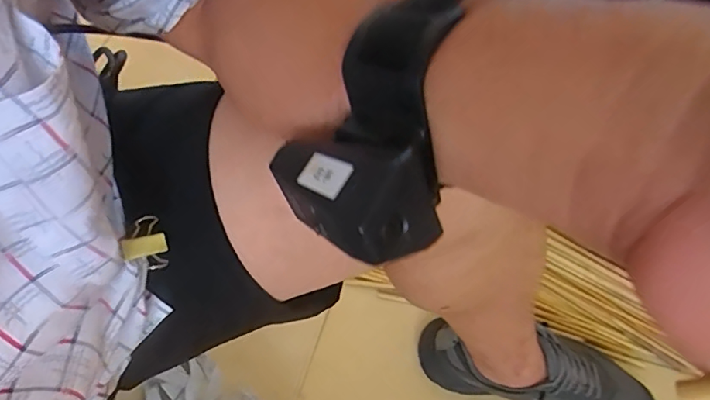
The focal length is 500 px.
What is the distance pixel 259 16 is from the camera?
0.223m

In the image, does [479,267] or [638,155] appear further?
[479,267]

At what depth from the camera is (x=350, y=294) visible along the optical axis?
27.79 inches

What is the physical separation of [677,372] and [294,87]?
2.250 ft

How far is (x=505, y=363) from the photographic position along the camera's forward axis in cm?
51.9

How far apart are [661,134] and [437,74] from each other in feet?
0.232

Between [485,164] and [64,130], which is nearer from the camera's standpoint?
[485,164]

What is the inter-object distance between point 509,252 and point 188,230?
0.228 m

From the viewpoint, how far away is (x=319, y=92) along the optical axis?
7.96 inches

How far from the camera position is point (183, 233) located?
0.364 meters

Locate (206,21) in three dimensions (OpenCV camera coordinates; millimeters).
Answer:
(-71, -86, 246)

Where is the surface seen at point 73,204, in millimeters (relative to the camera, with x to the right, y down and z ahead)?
(-121, 2, 219)

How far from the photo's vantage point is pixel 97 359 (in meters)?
0.286

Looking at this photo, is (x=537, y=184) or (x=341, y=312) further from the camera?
(x=341, y=312)

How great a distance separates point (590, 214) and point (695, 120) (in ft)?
0.116

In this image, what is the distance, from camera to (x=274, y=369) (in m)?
0.653

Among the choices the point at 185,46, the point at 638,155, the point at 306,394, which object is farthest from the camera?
the point at 306,394

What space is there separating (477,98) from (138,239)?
0.226 m

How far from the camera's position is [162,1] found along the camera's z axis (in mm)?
243

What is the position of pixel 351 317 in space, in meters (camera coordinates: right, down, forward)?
(-0.005, 0.165, 0.695)

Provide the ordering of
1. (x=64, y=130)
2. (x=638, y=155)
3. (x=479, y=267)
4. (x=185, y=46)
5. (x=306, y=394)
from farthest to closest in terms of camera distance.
(x=306, y=394)
(x=479, y=267)
(x=185, y=46)
(x=64, y=130)
(x=638, y=155)

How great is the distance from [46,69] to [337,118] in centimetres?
11.4

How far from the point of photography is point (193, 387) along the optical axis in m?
0.632
